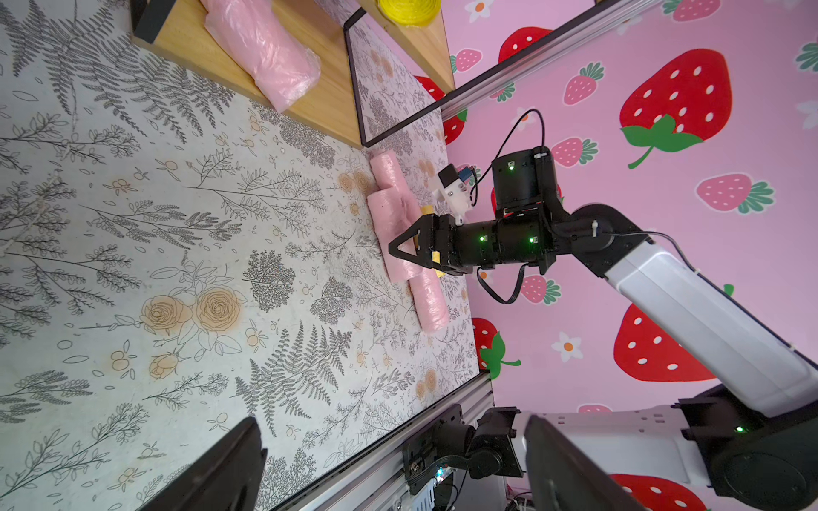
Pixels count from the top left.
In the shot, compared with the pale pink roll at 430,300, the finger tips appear lower.
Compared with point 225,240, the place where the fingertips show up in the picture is lower.
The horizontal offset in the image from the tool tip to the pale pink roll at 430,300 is 6 cm to the right.
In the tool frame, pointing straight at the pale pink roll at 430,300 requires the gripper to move down.
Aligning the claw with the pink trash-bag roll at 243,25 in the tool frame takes 15 cm to the left and 16 cm up.
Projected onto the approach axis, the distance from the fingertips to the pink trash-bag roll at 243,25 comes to 28 cm.
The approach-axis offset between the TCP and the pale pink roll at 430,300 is 36 cm.
